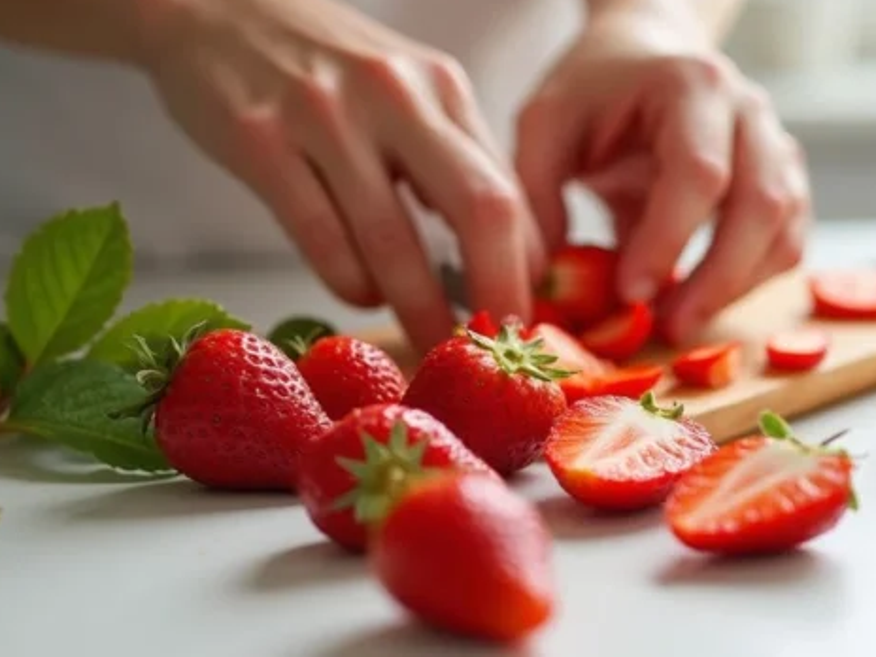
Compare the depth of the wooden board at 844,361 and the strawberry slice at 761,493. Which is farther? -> the wooden board
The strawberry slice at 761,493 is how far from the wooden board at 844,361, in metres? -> 0.173 metres
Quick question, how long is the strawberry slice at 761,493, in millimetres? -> 38 millimetres
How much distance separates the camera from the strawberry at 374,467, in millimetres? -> 546 millimetres
